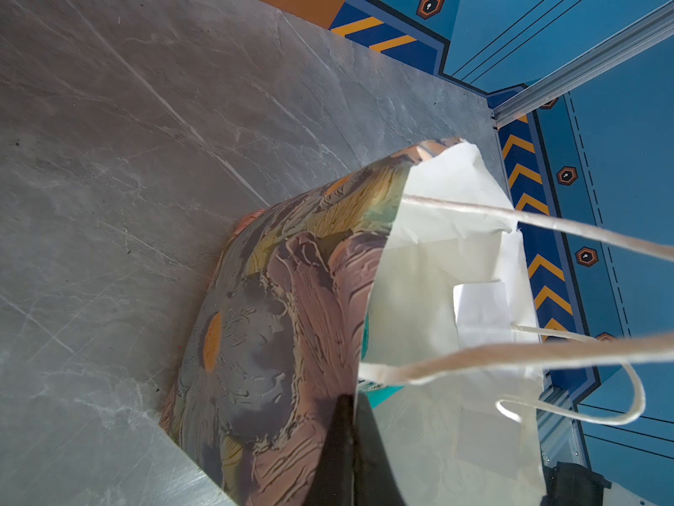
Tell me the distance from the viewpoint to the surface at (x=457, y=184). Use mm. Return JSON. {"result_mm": 170}
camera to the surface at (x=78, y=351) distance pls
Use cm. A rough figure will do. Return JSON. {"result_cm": 26}
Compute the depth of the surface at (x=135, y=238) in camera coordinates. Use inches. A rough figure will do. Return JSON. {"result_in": 12}
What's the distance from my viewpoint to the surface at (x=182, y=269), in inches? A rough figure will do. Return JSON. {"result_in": 12}
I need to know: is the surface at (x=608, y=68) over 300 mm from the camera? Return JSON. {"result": true}
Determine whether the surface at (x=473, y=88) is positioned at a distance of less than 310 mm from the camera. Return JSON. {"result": false}
